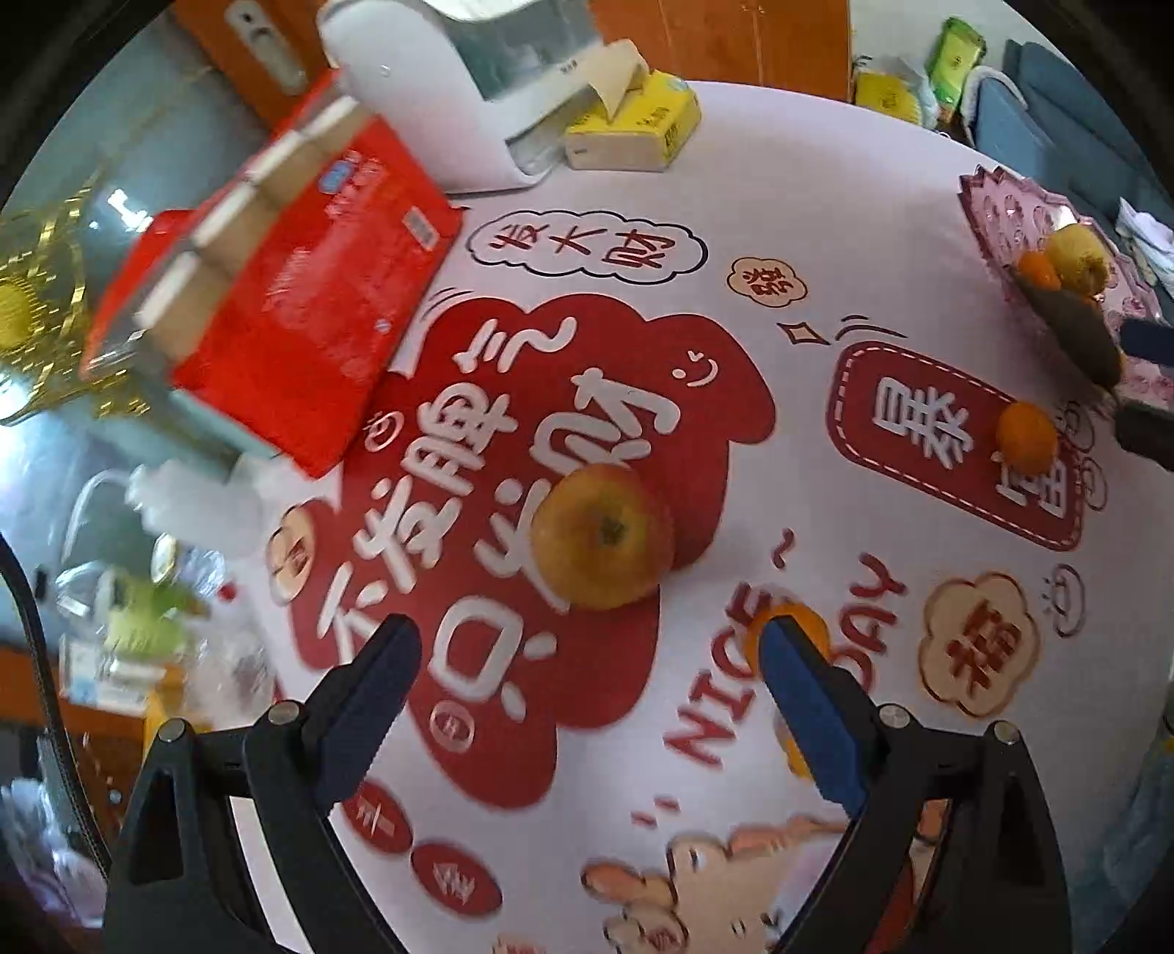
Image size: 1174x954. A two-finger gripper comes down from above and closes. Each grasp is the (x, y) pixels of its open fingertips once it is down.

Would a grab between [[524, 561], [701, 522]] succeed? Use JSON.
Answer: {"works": true}

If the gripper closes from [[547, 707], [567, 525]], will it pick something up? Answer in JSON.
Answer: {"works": false, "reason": "finger_hits_object"}

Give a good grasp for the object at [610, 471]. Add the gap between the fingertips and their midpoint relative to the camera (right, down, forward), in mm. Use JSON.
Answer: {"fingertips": [[540, 604], [675, 484]], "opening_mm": 84, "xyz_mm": [11, 22, 206]}

